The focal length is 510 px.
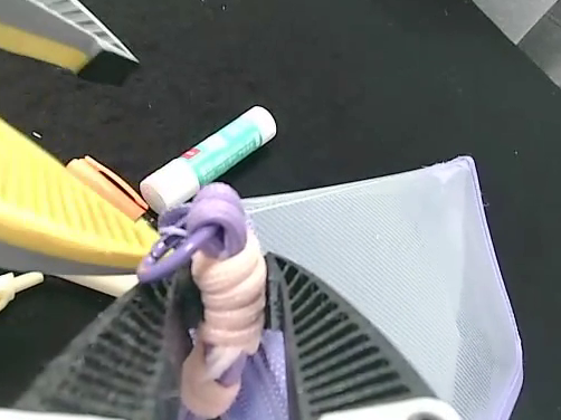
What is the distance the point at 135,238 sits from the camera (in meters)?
0.12

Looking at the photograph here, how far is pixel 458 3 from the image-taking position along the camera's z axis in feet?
1.39

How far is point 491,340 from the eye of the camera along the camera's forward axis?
0.950 ft

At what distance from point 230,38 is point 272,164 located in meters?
0.09

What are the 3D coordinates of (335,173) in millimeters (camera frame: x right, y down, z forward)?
(33, -21, 299)

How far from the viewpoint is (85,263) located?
0.360 feet

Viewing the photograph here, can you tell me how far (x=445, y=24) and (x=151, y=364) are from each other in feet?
1.29

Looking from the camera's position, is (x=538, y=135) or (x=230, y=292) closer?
(x=230, y=292)

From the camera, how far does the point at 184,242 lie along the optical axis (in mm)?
103

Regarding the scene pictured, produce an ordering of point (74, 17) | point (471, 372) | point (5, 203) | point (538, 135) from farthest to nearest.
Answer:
point (538, 135) > point (471, 372) > point (74, 17) > point (5, 203)

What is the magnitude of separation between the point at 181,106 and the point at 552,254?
0.25 metres

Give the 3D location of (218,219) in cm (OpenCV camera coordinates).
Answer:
(-1.3, 0.2, 10.2)

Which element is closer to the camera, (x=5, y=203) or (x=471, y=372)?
(x=5, y=203)

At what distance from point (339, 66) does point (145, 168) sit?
156 mm

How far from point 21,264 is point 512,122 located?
36.2cm

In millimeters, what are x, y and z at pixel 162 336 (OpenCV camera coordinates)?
(-22, 24, 96)

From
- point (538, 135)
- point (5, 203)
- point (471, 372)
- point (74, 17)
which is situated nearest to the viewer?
point (5, 203)

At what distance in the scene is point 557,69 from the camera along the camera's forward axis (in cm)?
73.9

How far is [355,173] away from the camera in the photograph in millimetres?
304

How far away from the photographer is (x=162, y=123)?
273 millimetres

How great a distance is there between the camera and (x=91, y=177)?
0.762 feet

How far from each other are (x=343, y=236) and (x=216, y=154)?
0.08 metres

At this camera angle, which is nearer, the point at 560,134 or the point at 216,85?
the point at 216,85
